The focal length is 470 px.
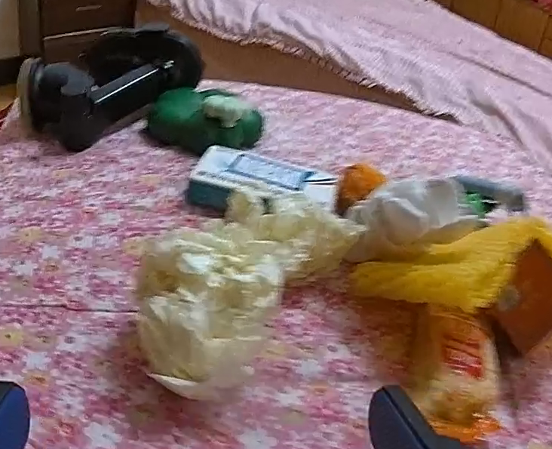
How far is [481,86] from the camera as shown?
973mm

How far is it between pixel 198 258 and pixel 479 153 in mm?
399

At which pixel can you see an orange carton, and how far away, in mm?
(539, 297), 203 mm

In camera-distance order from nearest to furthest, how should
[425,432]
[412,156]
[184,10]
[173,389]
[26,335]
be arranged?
[425,432] → [173,389] → [26,335] → [412,156] → [184,10]

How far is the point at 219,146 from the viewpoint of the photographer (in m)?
0.311

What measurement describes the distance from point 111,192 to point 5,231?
0.240 ft

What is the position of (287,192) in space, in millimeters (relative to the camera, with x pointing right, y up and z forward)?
(7, 20, 281)

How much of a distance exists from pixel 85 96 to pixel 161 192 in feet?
0.300

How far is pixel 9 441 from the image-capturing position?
83 mm

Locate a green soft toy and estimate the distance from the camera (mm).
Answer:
(207, 115), 337 mm

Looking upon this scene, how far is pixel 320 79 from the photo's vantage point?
112.1 cm

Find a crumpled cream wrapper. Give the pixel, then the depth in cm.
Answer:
(207, 297), 17.5 cm

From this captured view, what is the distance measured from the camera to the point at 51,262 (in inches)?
8.64

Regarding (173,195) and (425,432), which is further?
(173,195)

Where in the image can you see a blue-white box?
[251, 177]

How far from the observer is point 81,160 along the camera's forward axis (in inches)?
11.90

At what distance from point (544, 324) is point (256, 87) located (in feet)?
1.231

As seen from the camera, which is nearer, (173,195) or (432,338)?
(432,338)

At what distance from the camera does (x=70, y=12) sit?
1486mm

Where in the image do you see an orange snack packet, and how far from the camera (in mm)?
(459, 365), 192 mm

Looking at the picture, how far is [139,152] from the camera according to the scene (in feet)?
1.064

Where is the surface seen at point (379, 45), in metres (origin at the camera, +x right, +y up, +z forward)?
(0.280, 0.463, 1.126)
